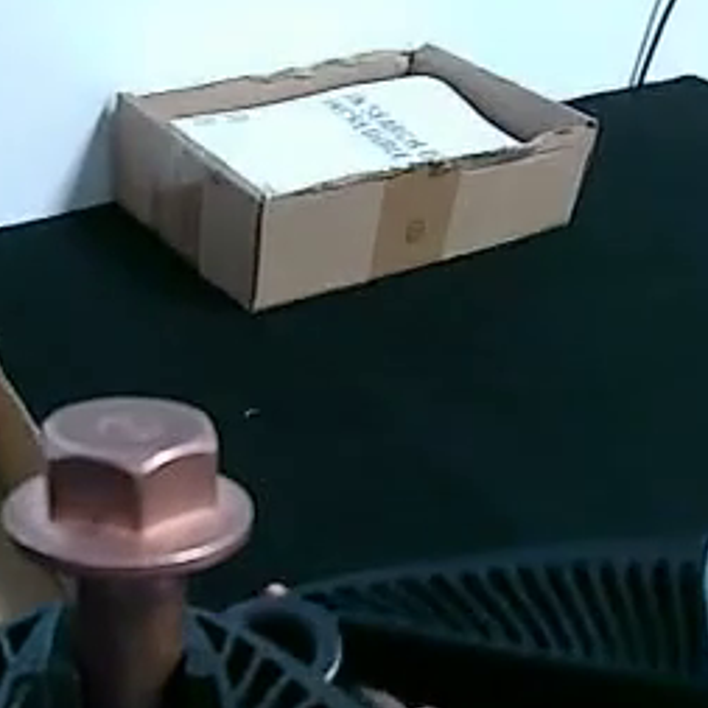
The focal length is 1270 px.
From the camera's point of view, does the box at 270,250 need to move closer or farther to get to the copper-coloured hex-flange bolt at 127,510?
closer
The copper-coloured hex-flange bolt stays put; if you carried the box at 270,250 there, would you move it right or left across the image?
left
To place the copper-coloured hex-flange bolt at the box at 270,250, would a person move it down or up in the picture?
up
